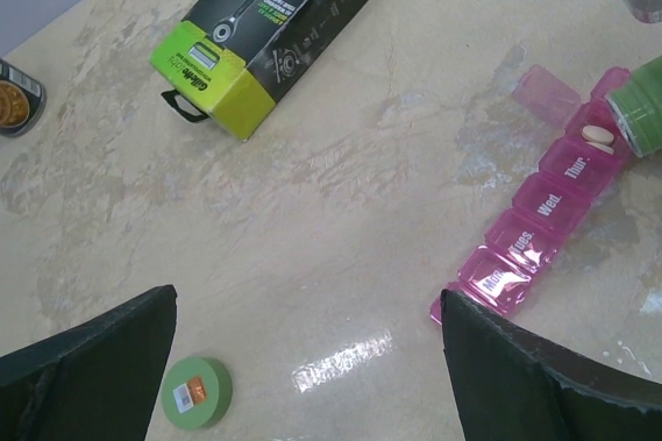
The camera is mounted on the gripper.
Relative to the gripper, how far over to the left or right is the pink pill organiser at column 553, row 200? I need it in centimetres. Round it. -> For the pink pill organiser at column 553, row 200: 14 cm right.
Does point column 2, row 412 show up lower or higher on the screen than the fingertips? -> Point column 2, row 412 is lower in the picture.
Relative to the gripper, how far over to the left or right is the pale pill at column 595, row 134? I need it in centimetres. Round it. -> For the pale pill at column 595, row 134: 18 cm right.
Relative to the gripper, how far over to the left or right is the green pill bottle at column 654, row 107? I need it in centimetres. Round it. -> For the green pill bottle at column 654, row 107: 17 cm right.
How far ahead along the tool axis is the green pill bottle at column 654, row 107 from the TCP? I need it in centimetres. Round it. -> I'd say 11 cm.
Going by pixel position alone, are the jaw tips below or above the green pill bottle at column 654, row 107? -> In the photo, the jaw tips are below the green pill bottle at column 654, row 107.
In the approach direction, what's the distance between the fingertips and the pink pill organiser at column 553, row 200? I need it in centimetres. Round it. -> The pink pill organiser at column 553, row 200: 11 cm.
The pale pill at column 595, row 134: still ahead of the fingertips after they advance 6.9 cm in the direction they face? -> yes
